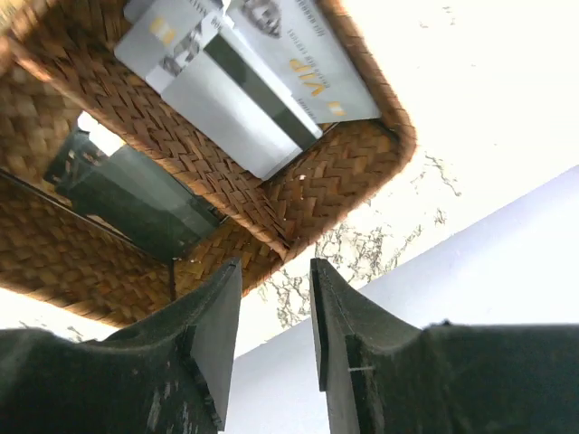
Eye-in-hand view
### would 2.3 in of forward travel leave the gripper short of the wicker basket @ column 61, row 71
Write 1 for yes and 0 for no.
0

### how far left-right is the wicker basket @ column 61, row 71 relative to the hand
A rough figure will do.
8 cm to the left, more or less.

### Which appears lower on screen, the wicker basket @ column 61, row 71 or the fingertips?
The fingertips are lower in the frame.

